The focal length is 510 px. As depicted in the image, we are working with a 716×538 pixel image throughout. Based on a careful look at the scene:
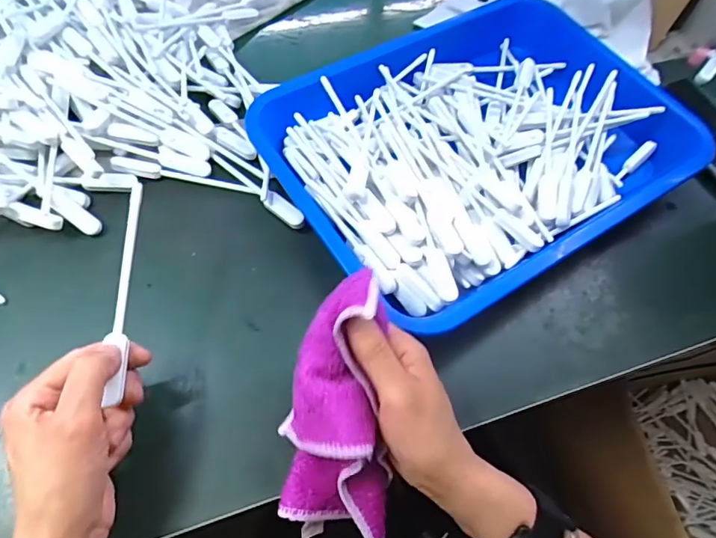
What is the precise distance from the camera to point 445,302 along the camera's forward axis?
1.269 feet

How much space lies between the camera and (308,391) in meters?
0.308

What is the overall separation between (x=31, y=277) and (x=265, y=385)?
20.8 centimetres

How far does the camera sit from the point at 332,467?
1.118 feet

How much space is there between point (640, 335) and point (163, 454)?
0.378 m

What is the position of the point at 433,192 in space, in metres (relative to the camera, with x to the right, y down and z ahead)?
(0.063, -0.063, 0.426)

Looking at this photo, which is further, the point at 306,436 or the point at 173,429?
the point at 173,429

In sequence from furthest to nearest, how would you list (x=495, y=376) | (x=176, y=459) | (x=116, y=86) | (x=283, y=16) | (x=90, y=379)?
(x=283, y=16)
(x=116, y=86)
(x=495, y=376)
(x=176, y=459)
(x=90, y=379)

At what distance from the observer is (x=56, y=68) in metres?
0.444

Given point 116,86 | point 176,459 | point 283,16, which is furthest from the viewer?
point 283,16

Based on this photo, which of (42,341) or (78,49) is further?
(78,49)

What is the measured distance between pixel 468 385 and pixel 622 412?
0.461m

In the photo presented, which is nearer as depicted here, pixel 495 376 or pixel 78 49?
pixel 495 376

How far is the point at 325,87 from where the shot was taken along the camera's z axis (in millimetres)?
462

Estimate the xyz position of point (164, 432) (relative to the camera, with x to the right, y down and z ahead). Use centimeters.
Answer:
(-13.8, 11.6, 36.2)

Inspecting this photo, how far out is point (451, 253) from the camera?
39.5cm

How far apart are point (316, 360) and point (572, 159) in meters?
0.309

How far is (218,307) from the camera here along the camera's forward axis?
0.403 m

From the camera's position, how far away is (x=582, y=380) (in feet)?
1.290

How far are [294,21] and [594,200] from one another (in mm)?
381

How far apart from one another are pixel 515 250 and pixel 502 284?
4.6cm

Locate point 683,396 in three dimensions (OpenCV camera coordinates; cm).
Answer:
(63.5, 24.9, 101.6)

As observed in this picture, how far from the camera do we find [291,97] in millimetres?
457
